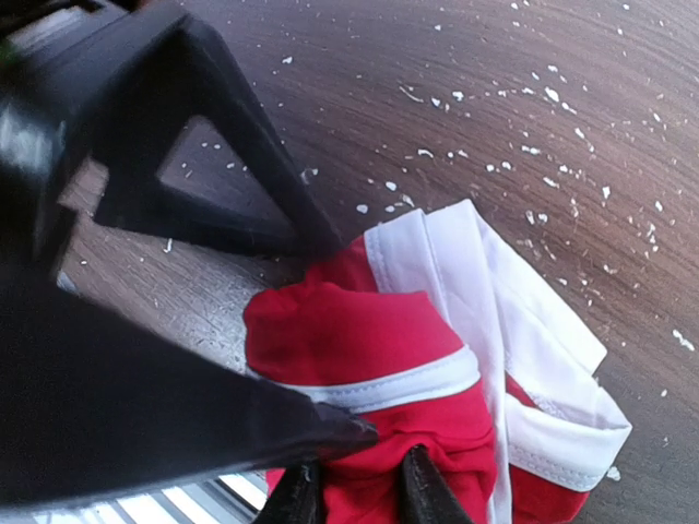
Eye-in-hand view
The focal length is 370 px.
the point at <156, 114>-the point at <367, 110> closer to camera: The point at <156, 114>.
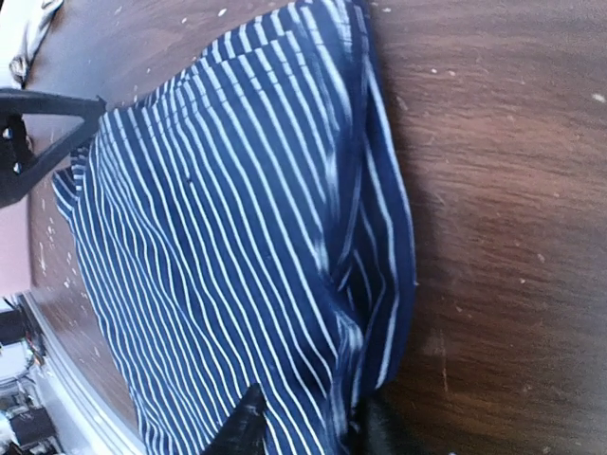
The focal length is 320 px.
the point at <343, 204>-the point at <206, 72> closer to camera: The point at <343, 204>.
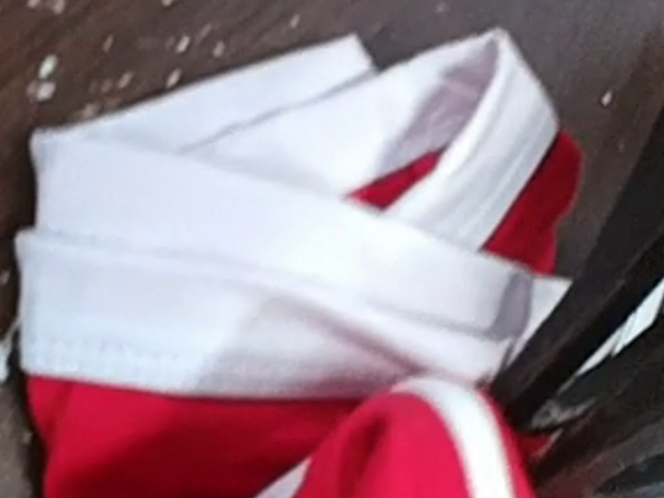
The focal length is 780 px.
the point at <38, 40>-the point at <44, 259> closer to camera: The point at <44, 259>.
